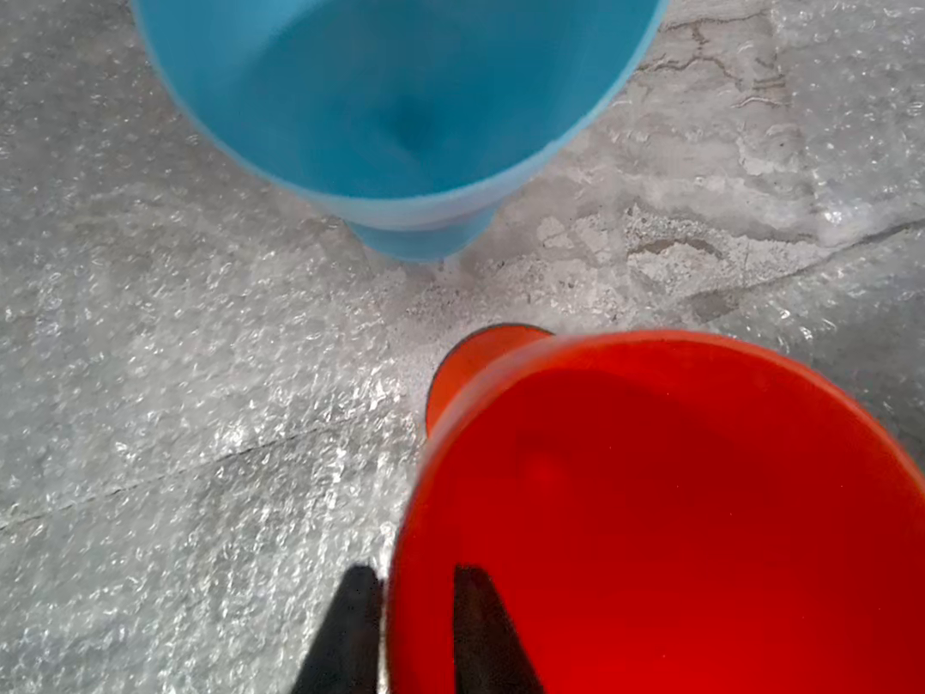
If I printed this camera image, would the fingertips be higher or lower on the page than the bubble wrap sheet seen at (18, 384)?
lower

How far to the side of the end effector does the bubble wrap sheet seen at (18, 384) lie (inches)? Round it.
7 inches to the left

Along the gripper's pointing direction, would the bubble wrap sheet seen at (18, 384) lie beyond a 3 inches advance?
yes

